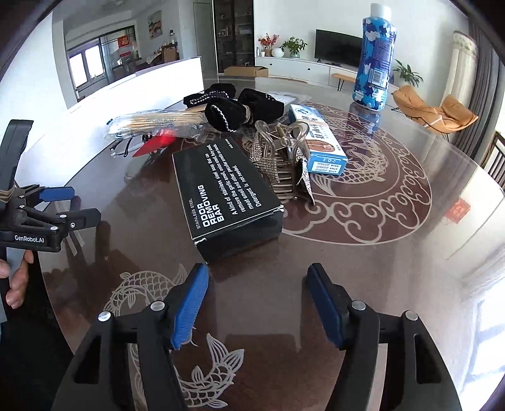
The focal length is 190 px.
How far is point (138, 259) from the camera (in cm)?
13.2
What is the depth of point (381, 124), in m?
0.306
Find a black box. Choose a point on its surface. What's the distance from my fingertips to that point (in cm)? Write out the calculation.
Where the fingertips would meet: at (258, 270), depth: about 12.9 cm
Black box: at (234, 211), depth: about 11.6 cm
Ahead = object depth - fingertip depth = 11.6 - 12.9 = -1.3 cm
Right of the fingertips: about -1.5 cm
Down from the fingertips: about -3.9 cm
Total distance = sqrt(ahead^2 + right^2 + down^2) = sqrt((-1.3)^2 + (-1.5)^2 + (-3.9)^2) = 4.4 cm
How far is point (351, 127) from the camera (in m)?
0.276
